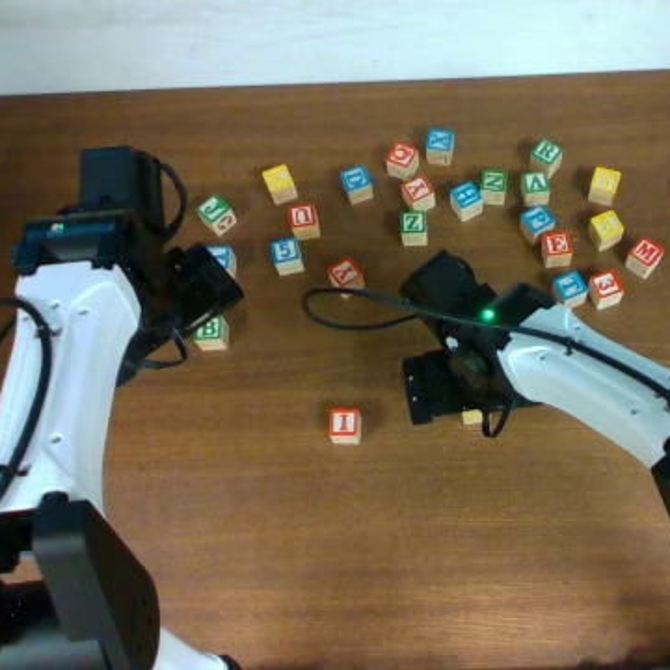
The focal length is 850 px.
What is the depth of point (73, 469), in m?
0.455
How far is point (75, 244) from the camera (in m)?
0.557
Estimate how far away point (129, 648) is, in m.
0.460
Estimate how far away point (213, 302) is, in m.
0.749
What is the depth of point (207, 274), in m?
0.774
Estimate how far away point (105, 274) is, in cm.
54.0
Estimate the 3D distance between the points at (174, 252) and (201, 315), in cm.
6.3
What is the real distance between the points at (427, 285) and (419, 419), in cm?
17.2
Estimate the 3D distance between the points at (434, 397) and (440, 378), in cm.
1.9
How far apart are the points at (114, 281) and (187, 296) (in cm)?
20.5
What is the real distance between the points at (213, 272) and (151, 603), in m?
0.351
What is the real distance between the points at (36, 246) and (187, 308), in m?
0.195
